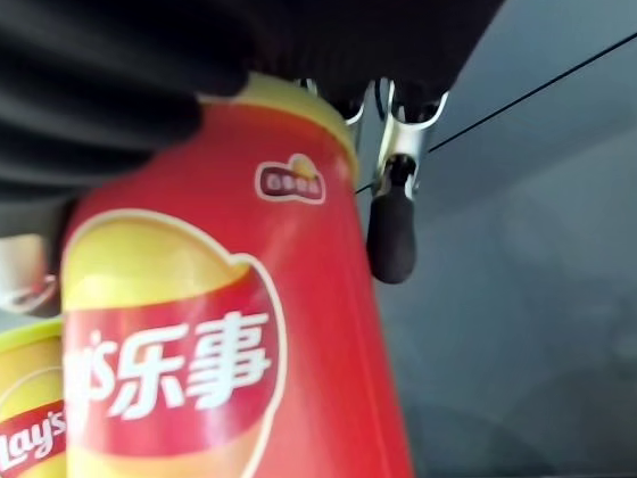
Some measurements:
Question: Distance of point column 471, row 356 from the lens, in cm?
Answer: I'd estimate 22.7 centimetres.

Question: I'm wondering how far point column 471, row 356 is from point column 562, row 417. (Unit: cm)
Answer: The distance is about 5.5 centimetres.

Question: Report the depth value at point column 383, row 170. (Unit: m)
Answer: Looks like 0.118 metres.

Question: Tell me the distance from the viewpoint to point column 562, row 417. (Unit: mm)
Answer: The camera is 205 millimetres from point column 562, row 417.

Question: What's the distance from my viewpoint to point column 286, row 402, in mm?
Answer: 58 millimetres.

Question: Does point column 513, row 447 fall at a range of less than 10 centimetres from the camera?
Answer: no

